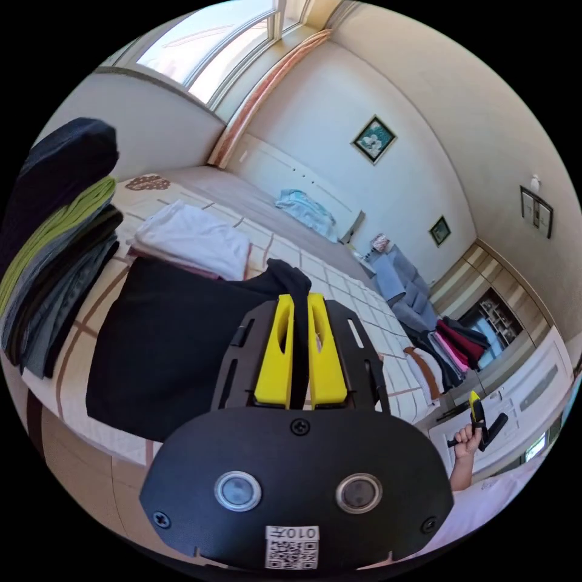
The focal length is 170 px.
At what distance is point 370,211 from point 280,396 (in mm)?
2857

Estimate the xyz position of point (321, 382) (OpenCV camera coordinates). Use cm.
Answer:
(1.2, 3.6, 6.7)

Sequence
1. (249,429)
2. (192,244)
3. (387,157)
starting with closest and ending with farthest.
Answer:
(249,429), (192,244), (387,157)

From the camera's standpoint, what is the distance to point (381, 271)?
247.6 cm

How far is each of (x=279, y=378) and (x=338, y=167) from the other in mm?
2602

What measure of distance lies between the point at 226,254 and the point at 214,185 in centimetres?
108.7

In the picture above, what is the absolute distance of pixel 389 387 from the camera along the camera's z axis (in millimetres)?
584

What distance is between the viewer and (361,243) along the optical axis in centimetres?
260.4

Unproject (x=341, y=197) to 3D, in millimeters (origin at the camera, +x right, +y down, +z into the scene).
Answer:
(667, -1399, 2096)

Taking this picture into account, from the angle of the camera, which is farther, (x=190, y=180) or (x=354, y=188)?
(x=354, y=188)

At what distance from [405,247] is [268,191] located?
2576 millimetres

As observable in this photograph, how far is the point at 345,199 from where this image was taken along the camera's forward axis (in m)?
2.112

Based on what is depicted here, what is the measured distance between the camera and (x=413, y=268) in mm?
2803

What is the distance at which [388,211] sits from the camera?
2.277 m

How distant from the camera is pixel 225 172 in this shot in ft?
5.102

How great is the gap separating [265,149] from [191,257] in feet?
7.093

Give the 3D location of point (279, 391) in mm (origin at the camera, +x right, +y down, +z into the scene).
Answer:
(-6, 38, 64)

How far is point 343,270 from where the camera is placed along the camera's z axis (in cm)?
132.9

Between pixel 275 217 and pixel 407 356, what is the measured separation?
1.379 m

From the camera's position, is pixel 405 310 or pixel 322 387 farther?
pixel 405 310

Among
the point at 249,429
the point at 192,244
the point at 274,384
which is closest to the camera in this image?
the point at 249,429

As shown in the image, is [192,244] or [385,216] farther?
[385,216]

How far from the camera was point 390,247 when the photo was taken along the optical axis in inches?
104.18
